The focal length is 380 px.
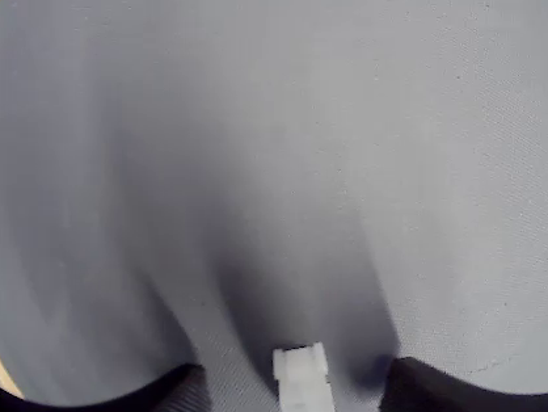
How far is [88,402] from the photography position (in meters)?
0.087

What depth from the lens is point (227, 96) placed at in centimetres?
7.8

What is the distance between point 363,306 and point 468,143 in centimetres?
4.6

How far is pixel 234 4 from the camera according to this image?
76 mm

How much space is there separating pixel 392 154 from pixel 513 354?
8.4cm

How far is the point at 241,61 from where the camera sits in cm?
7.7

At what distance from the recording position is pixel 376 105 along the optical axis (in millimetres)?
78

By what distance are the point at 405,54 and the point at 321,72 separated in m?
0.021

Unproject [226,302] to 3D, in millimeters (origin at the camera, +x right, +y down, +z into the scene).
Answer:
(-11, 22, 81)

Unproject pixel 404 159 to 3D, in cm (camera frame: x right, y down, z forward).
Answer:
(2.9, -1.0, 7.9)

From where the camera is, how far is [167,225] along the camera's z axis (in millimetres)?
80

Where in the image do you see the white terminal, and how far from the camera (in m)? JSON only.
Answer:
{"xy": [303, 402], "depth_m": 0.062}

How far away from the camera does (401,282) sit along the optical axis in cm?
8.1

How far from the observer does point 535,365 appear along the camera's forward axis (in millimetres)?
84

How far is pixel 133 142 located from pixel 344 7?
0.059m
